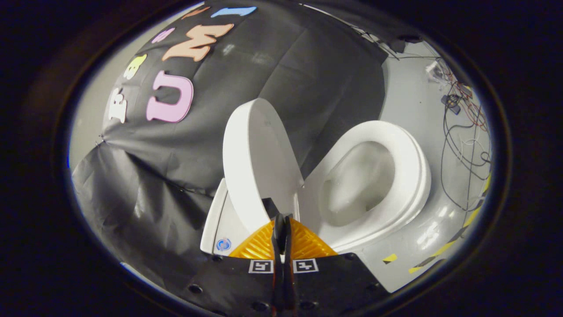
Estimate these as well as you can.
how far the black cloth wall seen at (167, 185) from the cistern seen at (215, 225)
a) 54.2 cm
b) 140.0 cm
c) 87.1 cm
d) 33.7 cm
a
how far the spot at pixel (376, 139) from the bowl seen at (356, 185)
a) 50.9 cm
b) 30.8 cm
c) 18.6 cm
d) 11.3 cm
c
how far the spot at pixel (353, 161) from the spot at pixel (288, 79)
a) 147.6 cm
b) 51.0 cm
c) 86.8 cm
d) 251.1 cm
b
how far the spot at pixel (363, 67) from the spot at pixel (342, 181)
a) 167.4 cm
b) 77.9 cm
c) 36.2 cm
b
